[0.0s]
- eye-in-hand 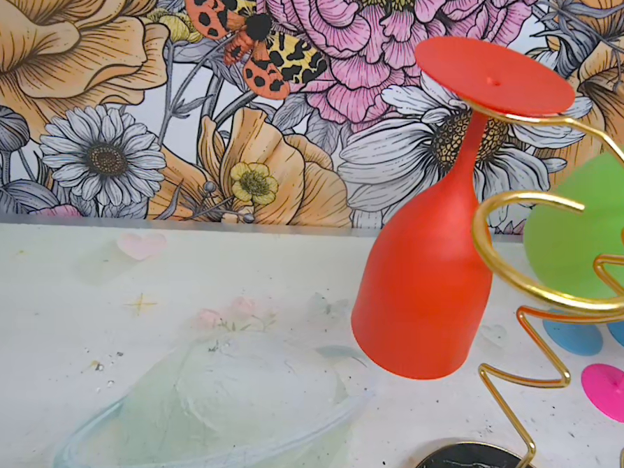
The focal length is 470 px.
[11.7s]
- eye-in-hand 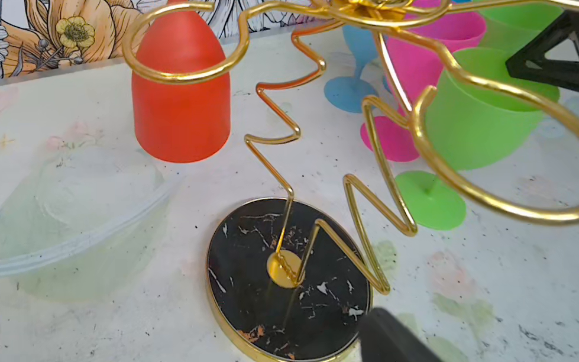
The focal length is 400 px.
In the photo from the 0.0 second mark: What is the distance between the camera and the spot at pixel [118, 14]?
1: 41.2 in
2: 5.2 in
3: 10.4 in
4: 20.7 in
4
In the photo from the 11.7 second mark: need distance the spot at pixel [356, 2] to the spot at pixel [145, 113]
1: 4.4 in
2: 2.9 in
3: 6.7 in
3
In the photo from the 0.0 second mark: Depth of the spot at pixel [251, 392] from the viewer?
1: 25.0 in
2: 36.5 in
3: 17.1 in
3
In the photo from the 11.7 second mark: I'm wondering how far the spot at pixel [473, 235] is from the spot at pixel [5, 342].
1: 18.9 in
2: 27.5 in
1
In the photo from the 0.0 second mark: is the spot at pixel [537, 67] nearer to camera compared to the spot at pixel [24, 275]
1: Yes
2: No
1
